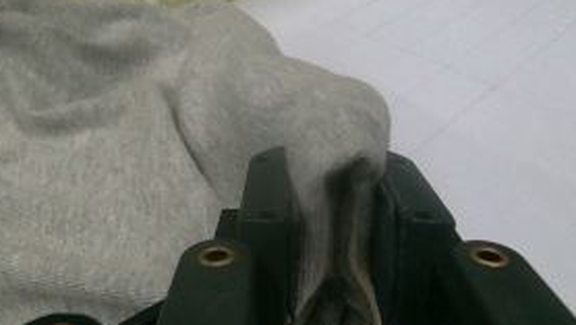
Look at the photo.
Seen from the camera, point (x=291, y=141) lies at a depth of 109 millimetres.
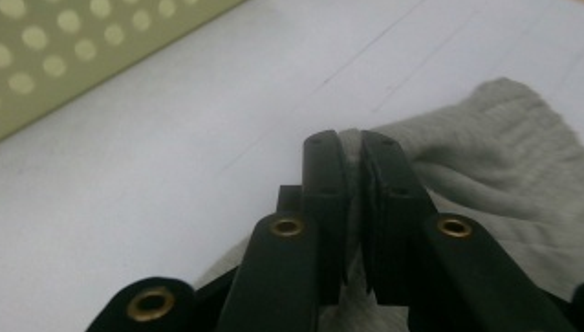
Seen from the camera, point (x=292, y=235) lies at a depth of 71 millimetres.
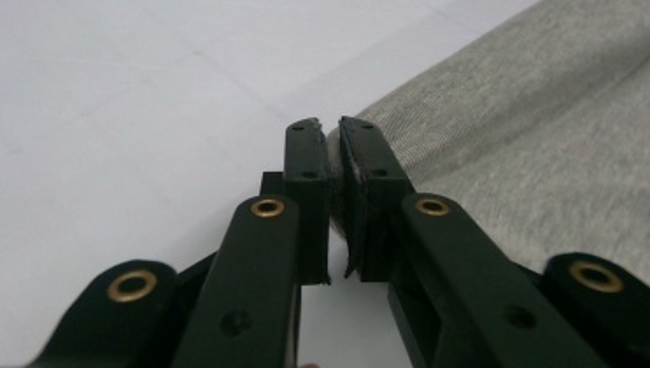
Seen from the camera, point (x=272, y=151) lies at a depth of 159 millimetres.
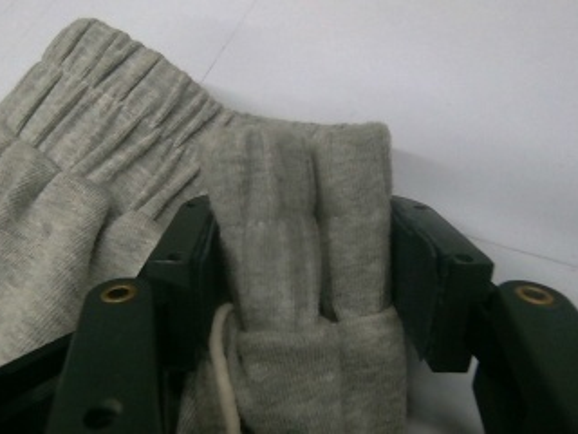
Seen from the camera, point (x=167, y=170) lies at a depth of 111 millimetres.
